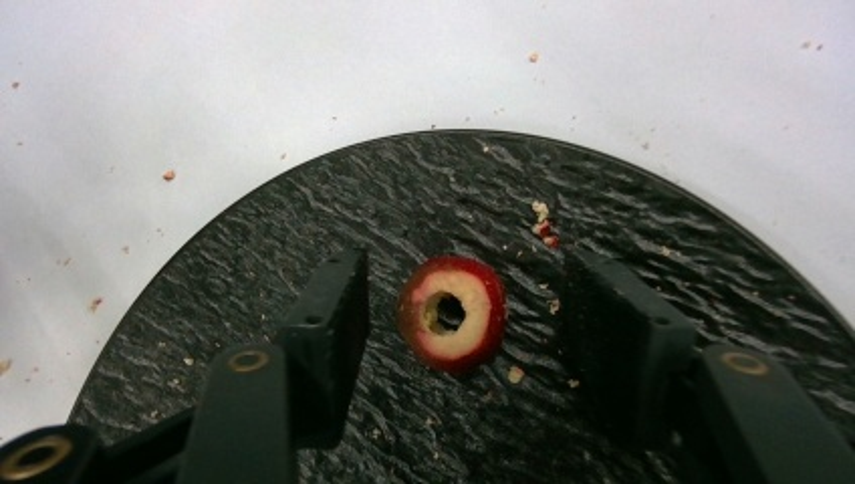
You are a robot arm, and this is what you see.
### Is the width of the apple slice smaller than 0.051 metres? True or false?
True

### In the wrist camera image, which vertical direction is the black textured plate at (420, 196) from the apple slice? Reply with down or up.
Up

